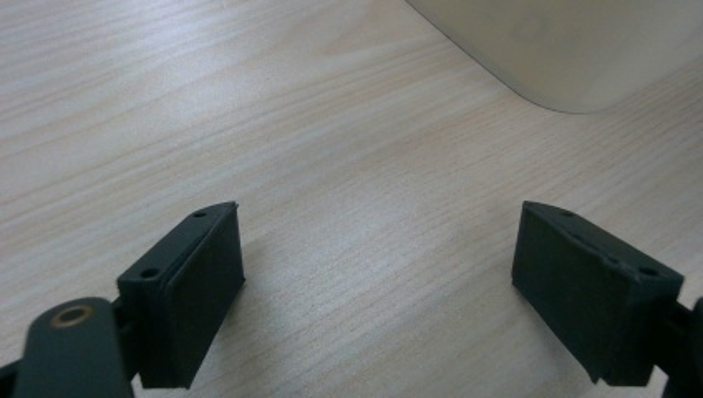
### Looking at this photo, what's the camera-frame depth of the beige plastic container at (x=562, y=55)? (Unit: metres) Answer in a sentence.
The camera is 0.118 m from the beige plastic container at (x=562, y=55).

